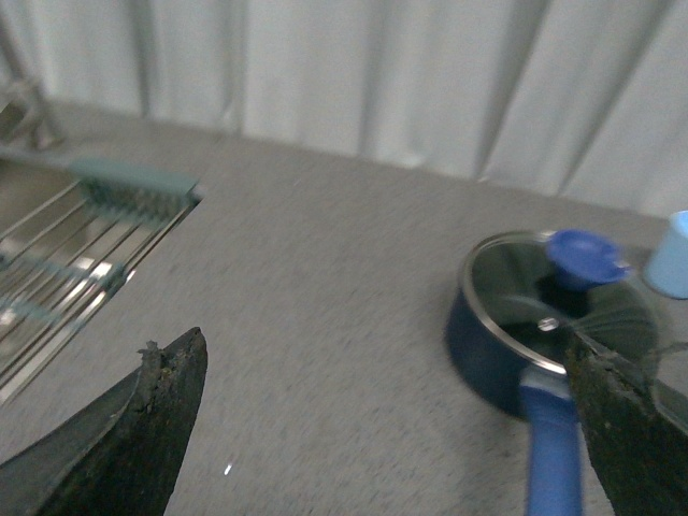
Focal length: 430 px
Less than 0.4 meters from the camera: is that where point (109, 194) is? Answer yes or no.
Answer: No.
Less than 0.2 meters from the camera: is that where point (462, 409) is? Answer yes or no.
Answer: No.
Less than 0.3 meters from the camera: is that where point (161, 270) is? Answer yes or no.
Answer: No.
Less than 1.3 meters from the camera: is that where point (242, 145) is? Answer yes or no.
Answer: Yes.
Less than 0.29 meters from the camera: is that where point (381, 82) is? Answer yes or no.
Answer: No.
Less than 0.8 meters from the camera: is that where point (296, 412) is? Answer yes or no.
Answer: Yes.
